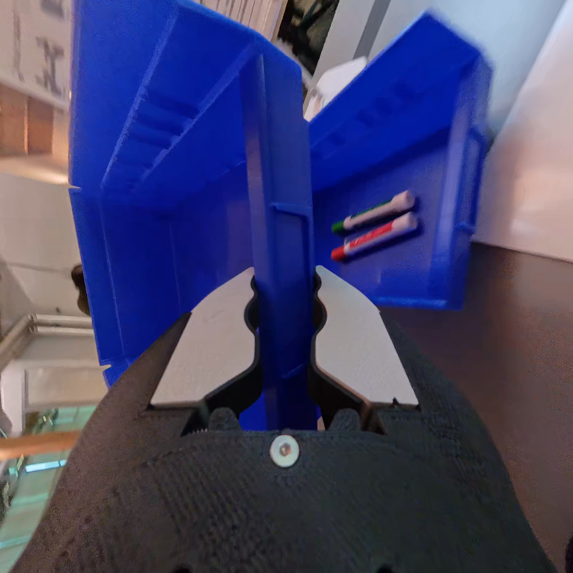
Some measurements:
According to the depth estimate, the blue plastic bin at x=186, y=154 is 7.7 inches from the camera.
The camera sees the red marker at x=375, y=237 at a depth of 10.6 inches.
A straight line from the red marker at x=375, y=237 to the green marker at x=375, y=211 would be 1.2 inches long.
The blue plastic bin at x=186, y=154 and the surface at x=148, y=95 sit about 2.4 inches from each other.
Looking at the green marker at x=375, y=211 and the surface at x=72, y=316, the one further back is the surface at x=72, y=316.
